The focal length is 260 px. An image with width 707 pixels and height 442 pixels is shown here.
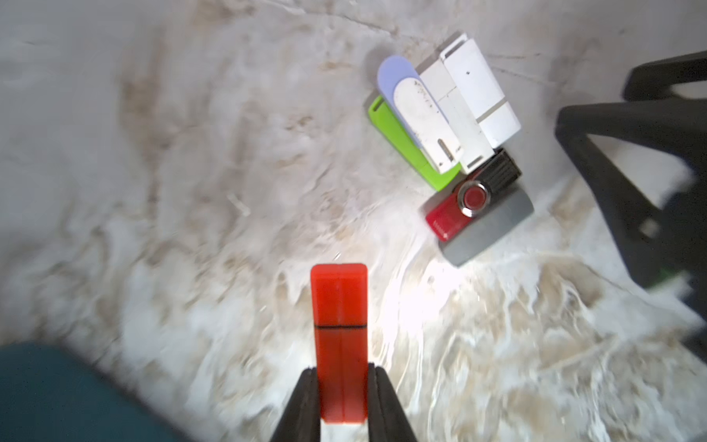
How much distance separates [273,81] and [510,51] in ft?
0.403

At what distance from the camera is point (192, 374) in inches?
6.48

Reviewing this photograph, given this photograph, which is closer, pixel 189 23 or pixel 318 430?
pixel 318 430

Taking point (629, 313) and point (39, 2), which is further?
point (629, 313)

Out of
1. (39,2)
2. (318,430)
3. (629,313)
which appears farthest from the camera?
(629,313)

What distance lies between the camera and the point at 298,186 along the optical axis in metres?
0.147

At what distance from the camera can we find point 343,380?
8.5 centimetres

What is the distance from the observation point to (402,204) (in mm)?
152

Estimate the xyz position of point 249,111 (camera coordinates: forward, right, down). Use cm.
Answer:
(14.0, -5.6, -5.5)

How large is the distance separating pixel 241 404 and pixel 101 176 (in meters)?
0.155

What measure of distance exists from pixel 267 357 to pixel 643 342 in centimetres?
24.0

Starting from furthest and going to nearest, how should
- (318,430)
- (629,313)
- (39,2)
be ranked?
(629,313) → (39,2) → (318,430)

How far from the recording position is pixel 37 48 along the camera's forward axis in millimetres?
131

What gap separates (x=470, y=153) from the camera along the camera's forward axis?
0.141m

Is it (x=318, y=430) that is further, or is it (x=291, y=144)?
(x=291, y=144)

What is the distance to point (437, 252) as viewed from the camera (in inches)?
6.19

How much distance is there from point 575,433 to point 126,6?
1.182 ft

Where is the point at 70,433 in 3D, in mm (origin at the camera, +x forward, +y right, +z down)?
(138, -159, 111)

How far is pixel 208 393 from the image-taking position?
0.548ft

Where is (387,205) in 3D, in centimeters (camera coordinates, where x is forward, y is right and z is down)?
(15.1, 1.9, -0.8)

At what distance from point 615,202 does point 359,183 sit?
0.112 meters

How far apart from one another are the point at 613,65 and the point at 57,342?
13.90 inches

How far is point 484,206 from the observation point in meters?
0.144
